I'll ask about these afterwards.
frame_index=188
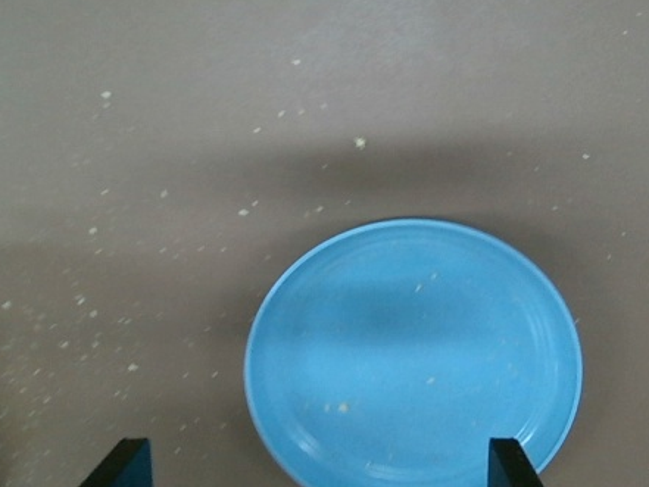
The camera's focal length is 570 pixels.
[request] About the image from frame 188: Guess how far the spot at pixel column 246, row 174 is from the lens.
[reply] 13.4 inches
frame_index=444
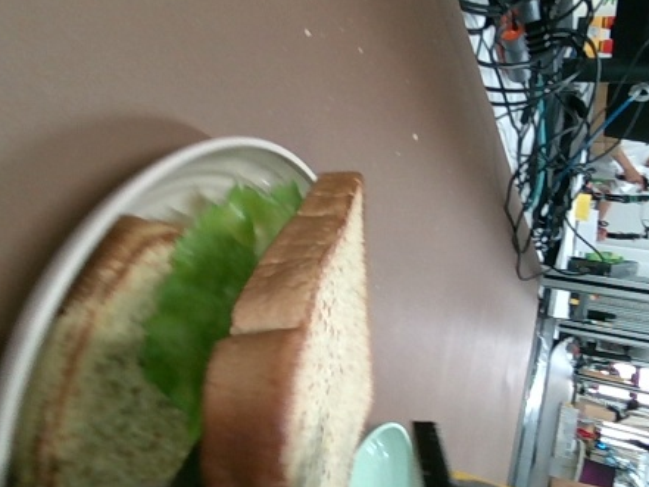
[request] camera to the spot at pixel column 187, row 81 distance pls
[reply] 8.9 inches
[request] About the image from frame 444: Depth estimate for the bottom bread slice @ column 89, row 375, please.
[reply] 6.7 inches
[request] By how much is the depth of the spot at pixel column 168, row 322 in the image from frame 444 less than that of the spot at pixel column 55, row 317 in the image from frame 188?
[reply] 7.3 inches
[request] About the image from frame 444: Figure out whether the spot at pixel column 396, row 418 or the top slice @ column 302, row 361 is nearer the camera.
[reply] the top slice @ column 302, row 361
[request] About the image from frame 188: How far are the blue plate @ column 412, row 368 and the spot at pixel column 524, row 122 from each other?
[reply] 6.4 inches
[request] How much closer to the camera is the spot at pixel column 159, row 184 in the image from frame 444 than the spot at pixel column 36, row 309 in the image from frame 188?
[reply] 7.0 inches
